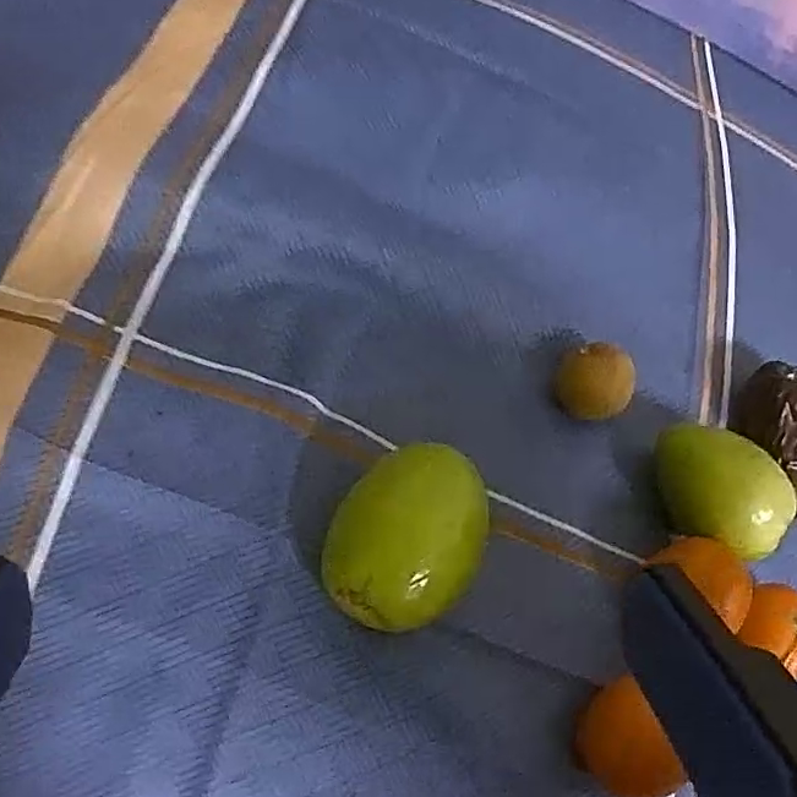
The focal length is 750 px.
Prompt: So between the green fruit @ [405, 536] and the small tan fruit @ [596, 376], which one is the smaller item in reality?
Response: small tan fruit

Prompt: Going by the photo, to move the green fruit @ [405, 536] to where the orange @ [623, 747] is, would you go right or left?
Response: right

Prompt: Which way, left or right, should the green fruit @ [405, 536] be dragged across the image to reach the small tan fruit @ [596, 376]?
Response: right

